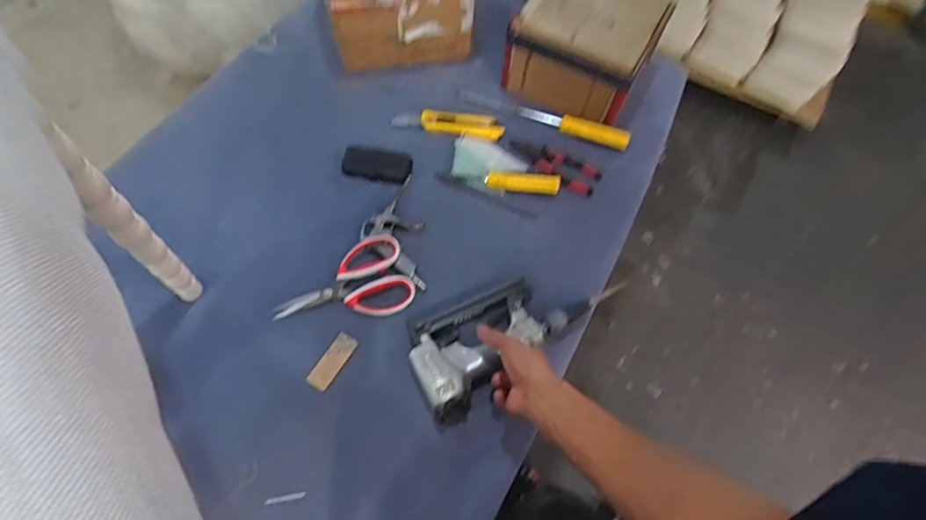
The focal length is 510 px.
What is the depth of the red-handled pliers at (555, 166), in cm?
84.7
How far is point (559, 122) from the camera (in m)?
0.857
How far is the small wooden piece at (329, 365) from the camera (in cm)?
66.8
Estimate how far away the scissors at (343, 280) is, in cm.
71.4
